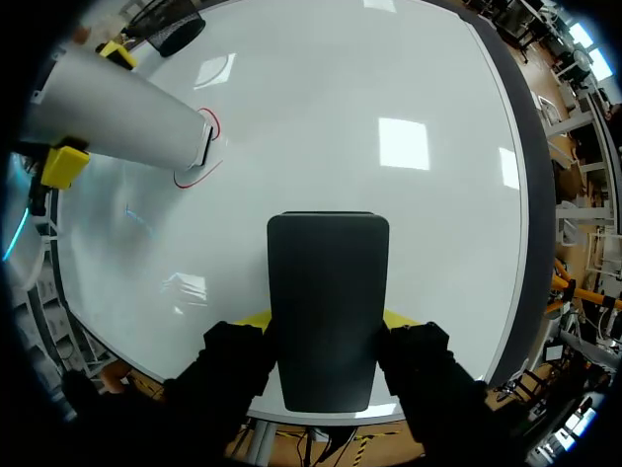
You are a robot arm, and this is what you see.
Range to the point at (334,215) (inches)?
Around 3.1 in

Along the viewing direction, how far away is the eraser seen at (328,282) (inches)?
Around 3.1 in

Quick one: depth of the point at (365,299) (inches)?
Around 3.2 in

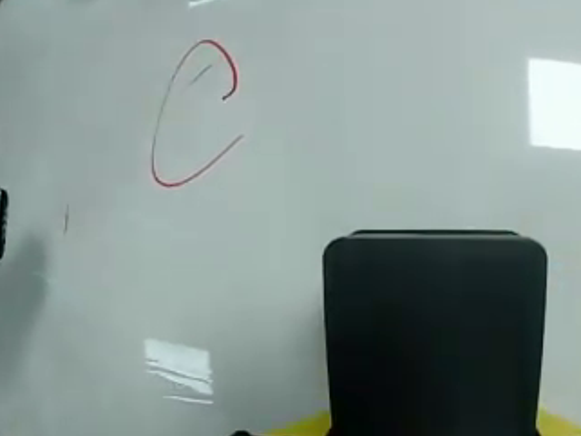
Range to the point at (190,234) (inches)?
Around 7.3 in

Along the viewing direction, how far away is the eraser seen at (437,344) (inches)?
Around 2.8 in

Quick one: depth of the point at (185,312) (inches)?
Around 7.2 in

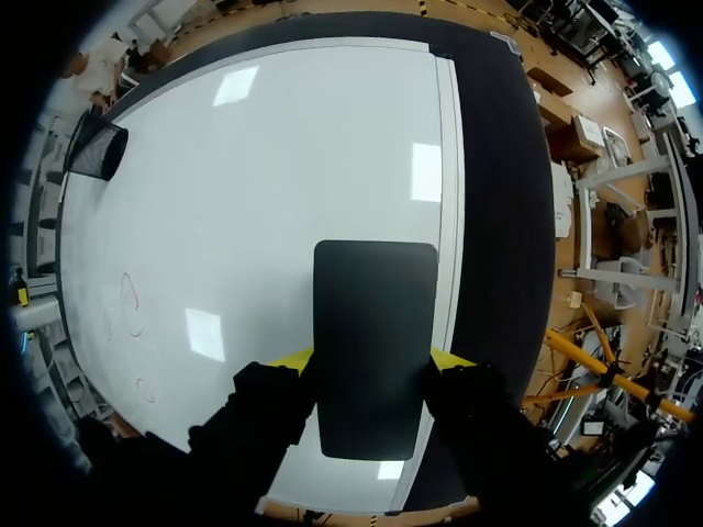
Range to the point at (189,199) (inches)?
Around 6.2 in

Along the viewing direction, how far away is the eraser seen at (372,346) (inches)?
Around 3.5 in

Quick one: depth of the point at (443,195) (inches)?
Around 6.0 in

